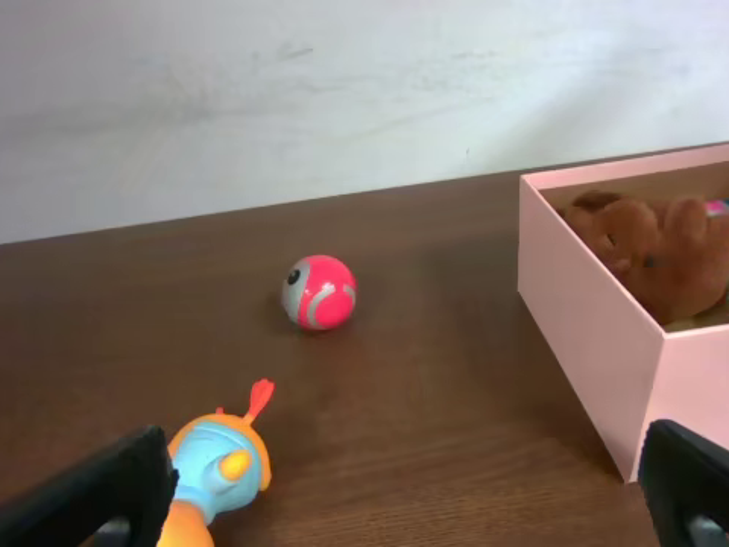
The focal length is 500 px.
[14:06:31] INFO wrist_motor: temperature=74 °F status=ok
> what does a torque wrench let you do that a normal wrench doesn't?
it lets you tighten a bolt to a set torque so you don't overdo it.
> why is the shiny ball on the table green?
it's pink and grey, not green
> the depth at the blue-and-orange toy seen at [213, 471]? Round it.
Looks like 10 inches.
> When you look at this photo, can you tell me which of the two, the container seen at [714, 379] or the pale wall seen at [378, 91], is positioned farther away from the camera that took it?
That's the pale wall.
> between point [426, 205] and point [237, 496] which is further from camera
Point [426, 205] lies farther out.
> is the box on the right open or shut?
open at the top
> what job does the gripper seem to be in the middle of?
it looks like it's tidying toys away into a box.
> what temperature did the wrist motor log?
the wrist motor logged 74 °f.
